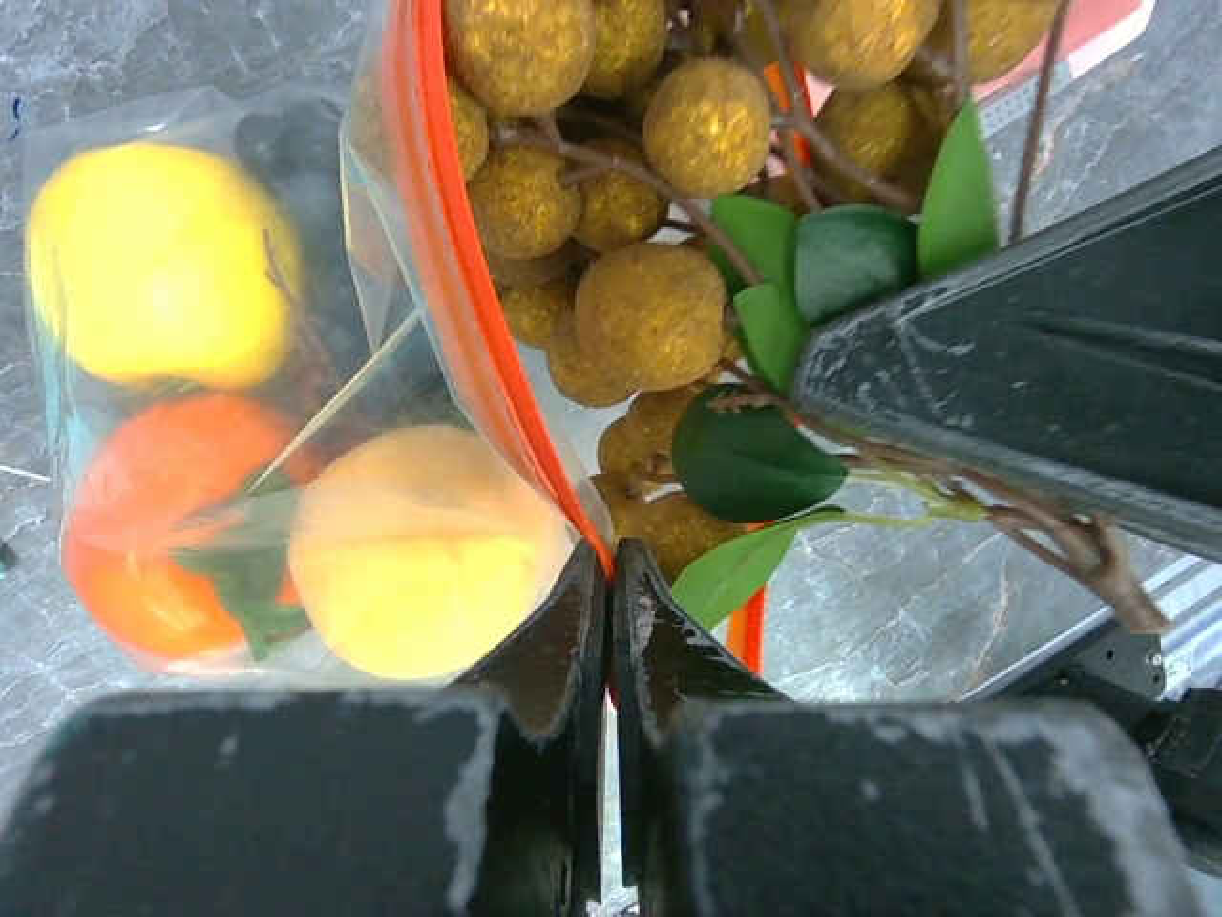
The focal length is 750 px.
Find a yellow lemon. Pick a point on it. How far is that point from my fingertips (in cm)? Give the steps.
Where the fingertips would meet: at (610, 553), depth ≈ 14.9 cm
Yellow lemon: at (146, 234), depth ≈ 25.4 cm
Forward = object depth − fingertip depth = 25.4 − 14.9 = 10.5 cm
Right of the fingertips ≈ -16.2 cm
Down from the fingertips ≈ -9.6 cm
Distance = √(forward² + right² + down²) = √(10.5² + (-16.2)² + (-9.6)²) = 21.6 cm
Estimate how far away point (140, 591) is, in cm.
25.6
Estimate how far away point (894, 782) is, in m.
0.031
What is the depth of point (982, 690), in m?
0.462
